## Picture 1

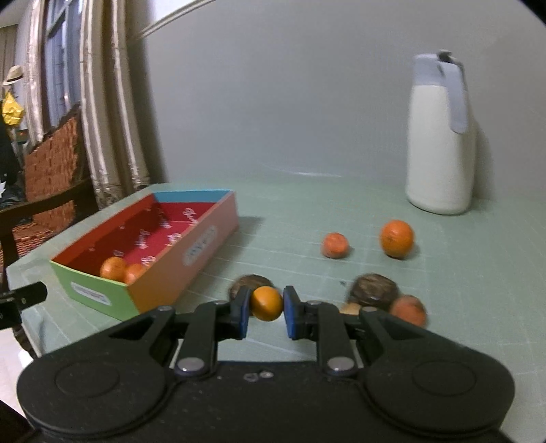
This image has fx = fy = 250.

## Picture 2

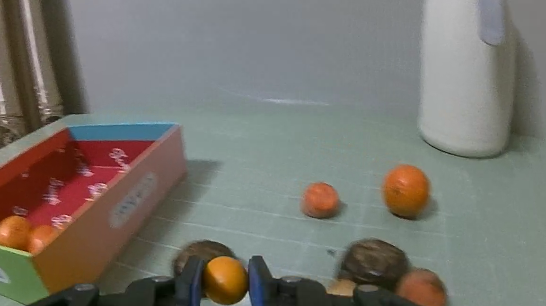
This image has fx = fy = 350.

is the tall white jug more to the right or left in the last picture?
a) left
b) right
b
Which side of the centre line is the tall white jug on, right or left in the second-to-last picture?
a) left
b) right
b
